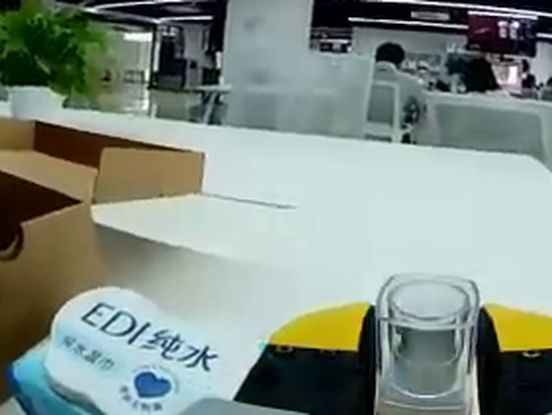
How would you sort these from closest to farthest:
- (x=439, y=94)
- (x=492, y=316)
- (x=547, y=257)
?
(x=492, y=316)
(x=547, y=257)
(x=439, y=94)

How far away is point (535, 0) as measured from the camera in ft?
11.832

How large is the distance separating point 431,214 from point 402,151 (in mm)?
453

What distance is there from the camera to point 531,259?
0.376 metres

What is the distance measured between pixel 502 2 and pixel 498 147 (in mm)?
3940

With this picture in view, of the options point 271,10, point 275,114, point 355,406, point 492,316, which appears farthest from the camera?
point 271,10

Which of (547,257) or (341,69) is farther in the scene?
(341,69)

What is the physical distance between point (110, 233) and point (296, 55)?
97.7cm

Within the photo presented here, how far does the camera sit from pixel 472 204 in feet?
1.853

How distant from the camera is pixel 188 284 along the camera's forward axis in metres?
0.359

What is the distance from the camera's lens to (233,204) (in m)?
0.571

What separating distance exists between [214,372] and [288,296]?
0.191m

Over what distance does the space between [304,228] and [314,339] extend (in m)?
0.400

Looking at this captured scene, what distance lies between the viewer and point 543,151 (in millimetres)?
912

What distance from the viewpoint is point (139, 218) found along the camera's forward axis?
19.74 inches

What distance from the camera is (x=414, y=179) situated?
709 millimetres

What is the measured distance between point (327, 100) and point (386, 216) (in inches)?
29.55

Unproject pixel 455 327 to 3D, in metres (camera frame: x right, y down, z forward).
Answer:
(0.043, 0.033, 0.096)

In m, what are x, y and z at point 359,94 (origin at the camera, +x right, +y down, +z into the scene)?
(0.242, -0.331, 1.165)

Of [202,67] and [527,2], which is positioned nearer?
[527,2]

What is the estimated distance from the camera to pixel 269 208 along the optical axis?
56.1cm

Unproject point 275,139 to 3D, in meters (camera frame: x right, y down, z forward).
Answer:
(-0.003, -0.171, 1.055)
